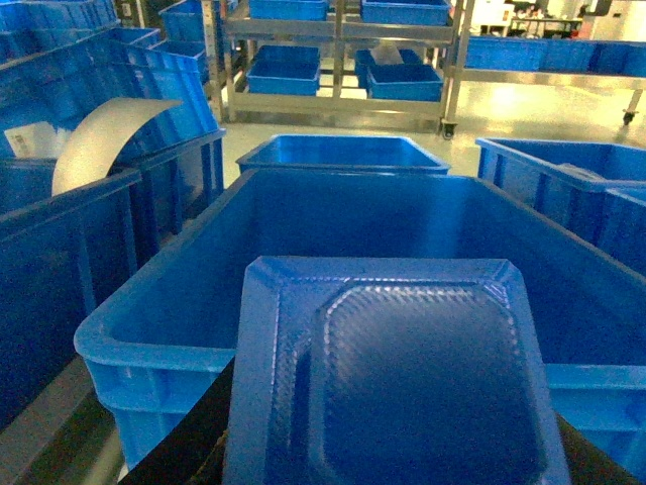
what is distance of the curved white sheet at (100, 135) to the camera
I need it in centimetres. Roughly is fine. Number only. 50
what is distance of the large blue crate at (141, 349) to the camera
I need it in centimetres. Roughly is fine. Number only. 17
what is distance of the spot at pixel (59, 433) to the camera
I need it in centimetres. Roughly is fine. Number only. 30
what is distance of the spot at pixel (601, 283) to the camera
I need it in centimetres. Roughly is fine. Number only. 30
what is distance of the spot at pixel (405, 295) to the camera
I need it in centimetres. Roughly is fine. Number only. 7
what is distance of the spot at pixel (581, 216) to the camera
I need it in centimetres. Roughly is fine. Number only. 57
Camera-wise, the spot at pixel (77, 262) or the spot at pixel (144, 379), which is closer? spot at pixel (144, 379)
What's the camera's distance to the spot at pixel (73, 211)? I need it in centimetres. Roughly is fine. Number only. 40
